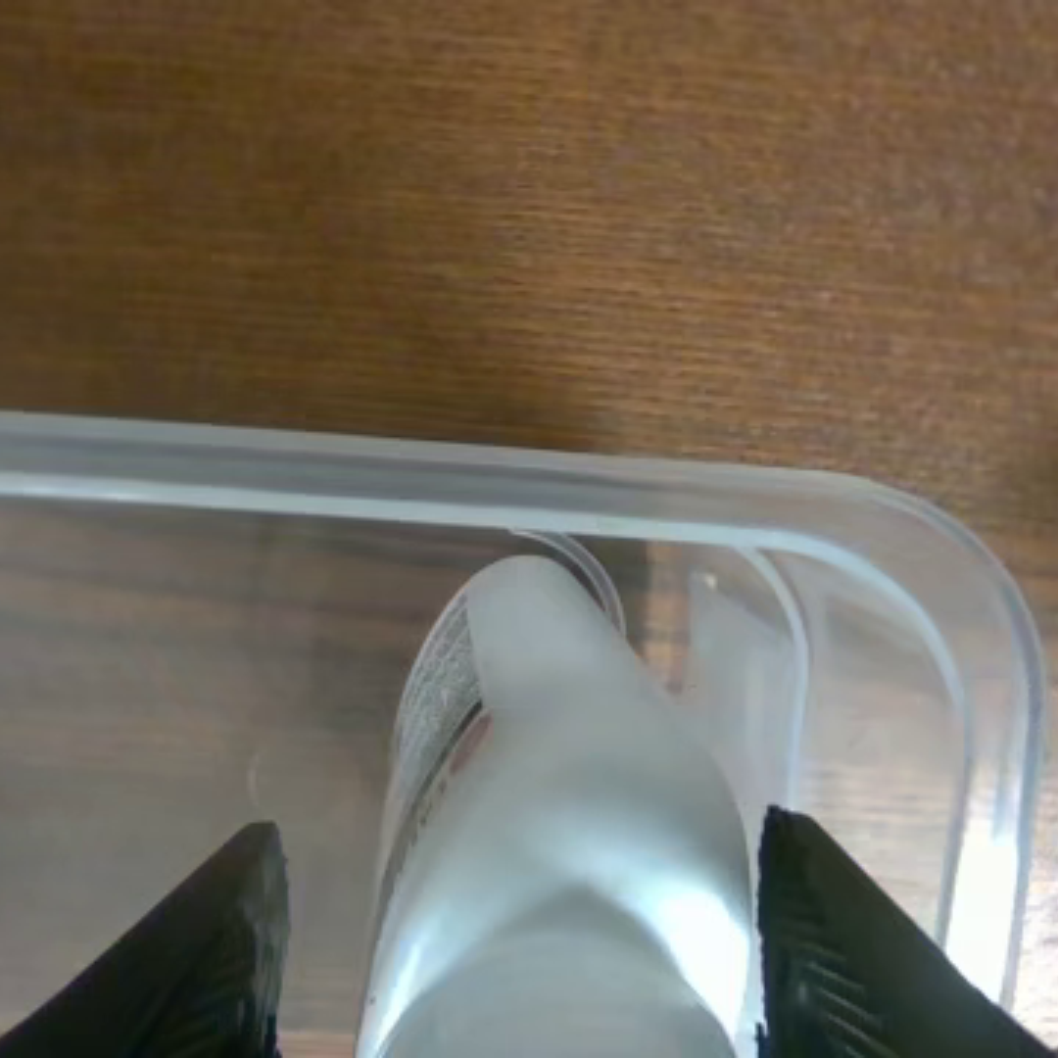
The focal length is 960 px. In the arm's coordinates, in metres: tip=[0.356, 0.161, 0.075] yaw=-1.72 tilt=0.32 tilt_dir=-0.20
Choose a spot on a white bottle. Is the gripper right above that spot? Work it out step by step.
White bottle: pixel (562, 871)
Going straight down, the gripper lands at: (482, 875)
Gap right in the image ≈ 0.006 m
Gap up in the image ≈ 0.009 m
Image right, in the arm's axes = (cos(yaw), sin(yaw)) = (cos(-1.72), sin(-1.72)) = (-0.149, -0.989)
Image up, in the arm's axes = (-sin(yaw), cos(yaw)) = (0.989, -0.149)
Move = gap right × image right + gap up × image up = 0.006 × (-0.149, -0.989) + 0.009 × (0.989, -0.149) = (0.008, -0.007) m
New position = tip + move = (0.356, 0.161) + (0.008, -0.007) = (0.364, 0.154) m
Distance to move = √(0.008² + (-0.007)²) = 0.011 m
Lined up (within 0.02 m)? 0.011 < 0.02, so yes
